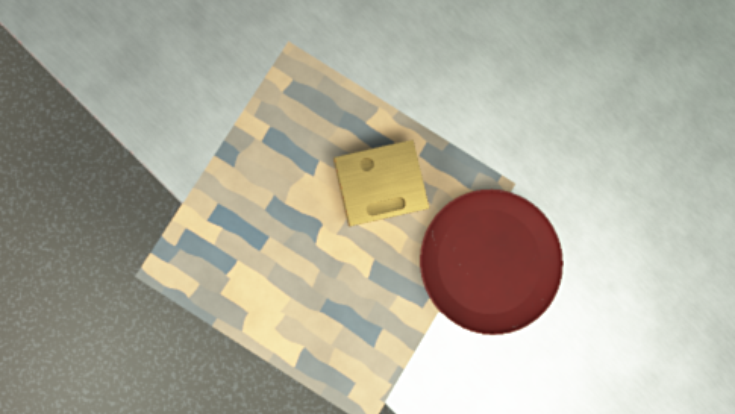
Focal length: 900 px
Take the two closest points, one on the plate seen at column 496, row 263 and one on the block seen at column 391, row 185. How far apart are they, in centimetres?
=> 1.2
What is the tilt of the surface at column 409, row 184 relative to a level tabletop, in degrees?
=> 0
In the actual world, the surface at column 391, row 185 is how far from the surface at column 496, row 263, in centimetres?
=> 15.7
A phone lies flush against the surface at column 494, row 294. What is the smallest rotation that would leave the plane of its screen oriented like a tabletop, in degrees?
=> 0
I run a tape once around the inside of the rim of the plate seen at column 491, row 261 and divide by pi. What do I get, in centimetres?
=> 16.2
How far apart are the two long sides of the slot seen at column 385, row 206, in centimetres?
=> 1.4
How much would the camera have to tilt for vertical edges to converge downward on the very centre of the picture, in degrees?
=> 5
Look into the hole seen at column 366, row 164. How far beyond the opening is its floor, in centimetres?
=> 1.2
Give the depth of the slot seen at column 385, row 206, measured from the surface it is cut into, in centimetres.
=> 1.6
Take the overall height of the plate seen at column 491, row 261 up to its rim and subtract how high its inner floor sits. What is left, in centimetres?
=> 1.4
